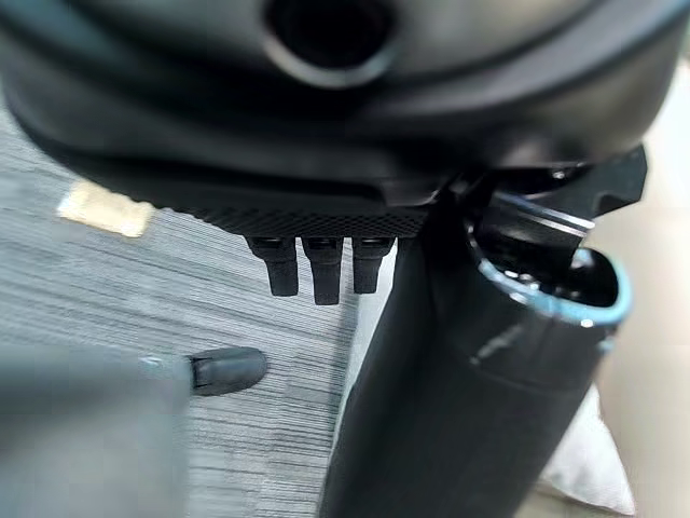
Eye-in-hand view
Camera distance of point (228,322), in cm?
58 cm
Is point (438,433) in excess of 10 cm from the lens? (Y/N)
N
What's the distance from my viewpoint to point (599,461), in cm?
39 cm
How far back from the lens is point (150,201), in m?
0.07 m
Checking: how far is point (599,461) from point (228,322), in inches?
22 in
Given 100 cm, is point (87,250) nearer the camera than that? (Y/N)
Y
